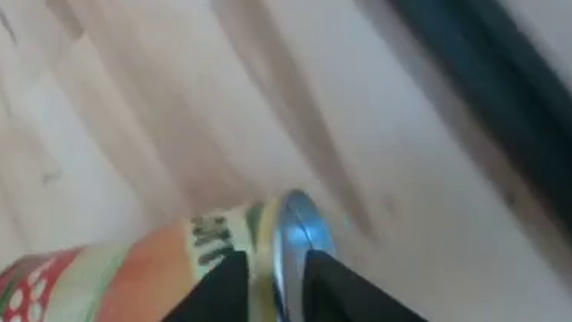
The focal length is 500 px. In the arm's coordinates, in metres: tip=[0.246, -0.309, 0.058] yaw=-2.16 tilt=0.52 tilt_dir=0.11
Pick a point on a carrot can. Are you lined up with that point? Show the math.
Carrot can: at (89, 293)
Where the gripper would land: (277, 275)
Offset right in the picture: about -0.052 m
Offset up in the picture: about -0.008 m
Picture right, in the arm's axes = (cos(yaw), sin(yaw)) = (cos(-2.16), sin(-2.16)) = (-0.556, -0.831)
Picture up, in the arm's axes = (-sin(yaw), cos(yaw)) = (0.831, -0.556)
Move = offset right * picture right + offset up * picture up = -0.052 * (-0.556, -0.831) + (-0.008) * (0.831, -0.556) = (0.022, 0.048) m
Goal = tip + move = (0.246, -0.309) + (0.022, 0.048) = (0.268, -0.261) m
Length of the move = sqrt(0.022^2 + 0.048^2) = 0.053 m
Lined up (within 0.02 m)? 0.053 >= 0.02, so no
